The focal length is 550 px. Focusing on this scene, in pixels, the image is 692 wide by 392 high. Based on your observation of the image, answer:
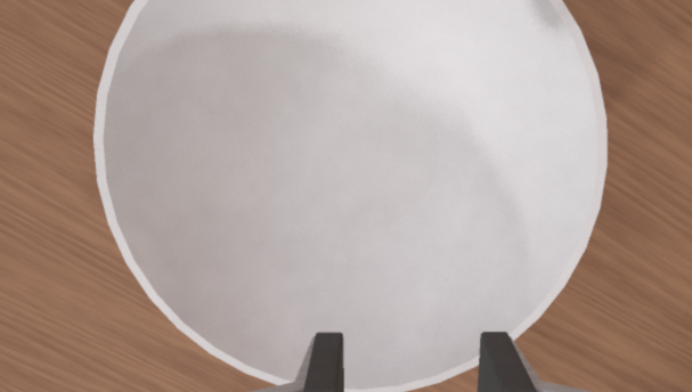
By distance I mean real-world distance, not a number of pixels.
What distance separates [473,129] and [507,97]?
0.77 inches

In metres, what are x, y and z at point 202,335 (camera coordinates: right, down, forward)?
(-0.050, 0.049, 0.194)

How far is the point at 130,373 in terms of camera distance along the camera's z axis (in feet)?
0.841

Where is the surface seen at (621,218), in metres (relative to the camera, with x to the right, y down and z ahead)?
(0.116, 0.009, 0.226)

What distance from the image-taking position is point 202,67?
0.202m

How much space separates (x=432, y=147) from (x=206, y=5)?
9.7 centimetres

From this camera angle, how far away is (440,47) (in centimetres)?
20.6

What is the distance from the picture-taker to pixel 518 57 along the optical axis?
0.189 metres

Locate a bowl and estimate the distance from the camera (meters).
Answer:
(350, 154), 0.223 meters

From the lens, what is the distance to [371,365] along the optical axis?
0.204 m

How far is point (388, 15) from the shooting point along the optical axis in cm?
20.3

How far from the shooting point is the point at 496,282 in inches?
8.01

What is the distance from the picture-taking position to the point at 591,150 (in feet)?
0.569
